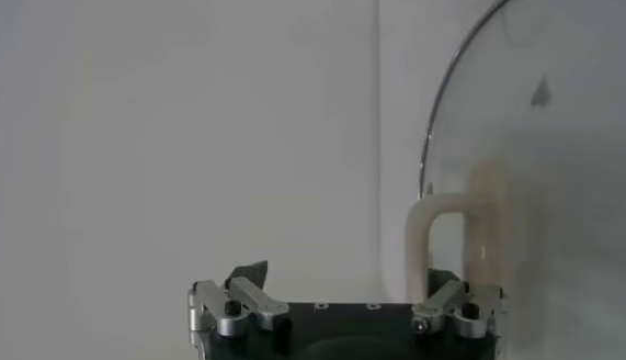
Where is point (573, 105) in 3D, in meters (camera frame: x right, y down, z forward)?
(0.133, -0.038, 0.179)

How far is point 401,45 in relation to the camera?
0.399 m

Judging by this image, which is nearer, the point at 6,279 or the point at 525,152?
the point at 525,152

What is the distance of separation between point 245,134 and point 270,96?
0.194 ft

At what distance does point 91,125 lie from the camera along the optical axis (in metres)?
0.434

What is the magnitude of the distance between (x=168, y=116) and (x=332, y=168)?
22.0 centimetres

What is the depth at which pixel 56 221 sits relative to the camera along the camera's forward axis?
437 millimetres

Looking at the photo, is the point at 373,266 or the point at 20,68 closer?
the point at 20,68

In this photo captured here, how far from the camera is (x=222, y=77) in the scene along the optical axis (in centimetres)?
45.5

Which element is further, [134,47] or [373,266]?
[373,266]

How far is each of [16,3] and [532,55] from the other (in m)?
0.510

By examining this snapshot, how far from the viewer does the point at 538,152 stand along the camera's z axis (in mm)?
206

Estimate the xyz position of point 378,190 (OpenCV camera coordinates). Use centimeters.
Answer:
(9.4, 1.5, 51.4)

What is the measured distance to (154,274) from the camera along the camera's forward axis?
46.4 cm

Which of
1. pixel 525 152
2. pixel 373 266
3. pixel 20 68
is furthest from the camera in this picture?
pixel 373 266

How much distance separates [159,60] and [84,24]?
8.7 cm

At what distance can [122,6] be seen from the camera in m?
0.425

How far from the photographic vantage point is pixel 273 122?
47.3 centimetres

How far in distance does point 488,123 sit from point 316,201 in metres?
0.279

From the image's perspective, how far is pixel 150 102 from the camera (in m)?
0.443

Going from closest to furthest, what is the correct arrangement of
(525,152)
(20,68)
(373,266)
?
(525,152), (20,68), (373,266)

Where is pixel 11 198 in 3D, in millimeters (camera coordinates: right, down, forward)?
(-351, 21, 425)

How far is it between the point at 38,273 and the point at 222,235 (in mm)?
219
